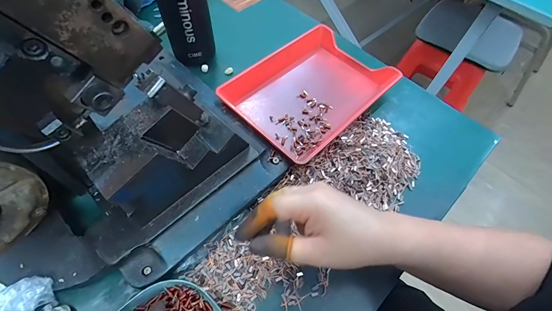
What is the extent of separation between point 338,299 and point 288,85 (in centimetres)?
32.1

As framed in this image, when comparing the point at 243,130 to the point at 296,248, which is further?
the point at 243,130

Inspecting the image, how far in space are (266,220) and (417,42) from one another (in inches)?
44.25

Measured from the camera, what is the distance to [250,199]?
1.105 feet

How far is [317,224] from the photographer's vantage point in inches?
9.13

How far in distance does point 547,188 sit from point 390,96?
1246 millimetres

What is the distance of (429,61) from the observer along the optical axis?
1.105 meters

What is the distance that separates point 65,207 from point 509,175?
5.095 ft

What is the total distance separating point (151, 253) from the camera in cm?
29.5

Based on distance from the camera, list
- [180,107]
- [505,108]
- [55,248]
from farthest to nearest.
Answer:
[505,108], [55,248], [180,107]

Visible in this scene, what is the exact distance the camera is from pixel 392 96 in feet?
1.508

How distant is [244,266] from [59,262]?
191 millimetres

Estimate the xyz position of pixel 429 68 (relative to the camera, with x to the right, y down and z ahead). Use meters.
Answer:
(0.628, -0.354, 1.137)

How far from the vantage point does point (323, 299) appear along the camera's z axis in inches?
11.74

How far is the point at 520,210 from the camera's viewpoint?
4.065 ft

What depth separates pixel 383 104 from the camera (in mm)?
452

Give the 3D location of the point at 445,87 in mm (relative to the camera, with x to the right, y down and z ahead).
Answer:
(860, -346, 1414)

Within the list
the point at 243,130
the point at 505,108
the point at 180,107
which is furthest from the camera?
the point at 505,108

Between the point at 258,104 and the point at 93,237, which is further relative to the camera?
the point at 258,104

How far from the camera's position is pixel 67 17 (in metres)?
0.150

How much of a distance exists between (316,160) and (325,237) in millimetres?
157

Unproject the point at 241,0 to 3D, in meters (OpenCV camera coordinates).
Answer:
(-0.072, -0.328, 0.588)

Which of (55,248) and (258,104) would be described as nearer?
(55,248)
